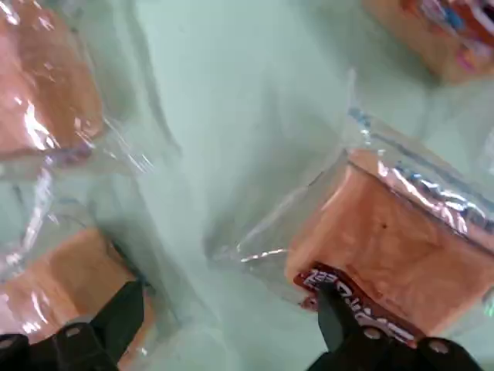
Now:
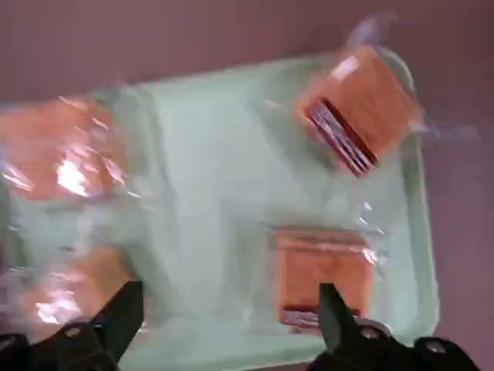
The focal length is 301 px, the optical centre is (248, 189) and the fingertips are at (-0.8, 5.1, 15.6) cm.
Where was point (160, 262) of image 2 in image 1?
[159, 241]
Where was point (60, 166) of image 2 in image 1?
out of view
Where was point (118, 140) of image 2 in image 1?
[76, 58]
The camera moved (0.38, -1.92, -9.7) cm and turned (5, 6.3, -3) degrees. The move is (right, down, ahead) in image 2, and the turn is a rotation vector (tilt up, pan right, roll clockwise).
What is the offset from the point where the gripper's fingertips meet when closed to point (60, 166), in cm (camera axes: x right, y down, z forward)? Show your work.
Same point in image 1: out of view, so can't triangulate
Estimated depth ≈ 22.5 cm
Right of the camera ≈ -14.2 cm
Down from the camera ≈ -1.8 cm
Offset = (right, down, depth) − fingertips = (-14.2, -1.8, 22.5) − (-0.8, 5.1, 15.6) = (-13.4, -6.9, 6.9) cm
Between the fingers? no
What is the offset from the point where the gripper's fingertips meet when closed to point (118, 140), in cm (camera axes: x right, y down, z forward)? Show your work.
Same point in image 1: (76, 58)
Lens distortion: small
With the camera's turn undone = (76, 58) rotated by (-5, -6.3, 3) degrees = (43, 70)
Parallax in x = 43 − 118 = -75 px
Pixels from centre = 43 − 248 = -205 px
Depth = (focal length × move right − pixels from centre × move ahead) ÷ parallax = (301 × 0.38 − (-205) × (-9.7)) ÷ (-75) = (114.38 − 1988.5) ÷ (-75) = -1874.12 ÷ (-75) = 25.0 cm
Right of the camera = (x − centre x) × depth ÷ focal length = (118 − 248) × 25.0 ÷ 301 = -10.8 cm
Down from the camera = (y − centre y) × depth ÷ focal length = (140 − 189) × 25.0 ÷ 301 = -4.1 cm
Offset = (right, down, depth) − fingertips = (-10.8, -4.1, 25.0) − (-0.8, 5.1, 15.6) = (-10.0, -9.2, 9.4) cm
Between the fingers? no
